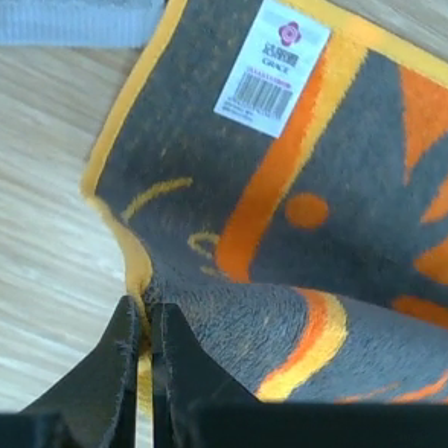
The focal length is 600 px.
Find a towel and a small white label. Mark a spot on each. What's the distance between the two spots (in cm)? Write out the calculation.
Towel: pixel (364, 227), depth: about 27.4 cm
Small white label: pixel (282, 44), depth: about 24.0 cm
Difference across the image: about 8.5 cm
Depth difference = 27.4 - 24.0 = 3.4 cm
Distance = sqrt(difference across the image^2 + depth difference^2) = sqrt(8.5^2 + 3.4^2) = 9.2 cm
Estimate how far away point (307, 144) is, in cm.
25.7
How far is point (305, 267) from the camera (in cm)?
28.1
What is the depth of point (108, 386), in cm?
8.9
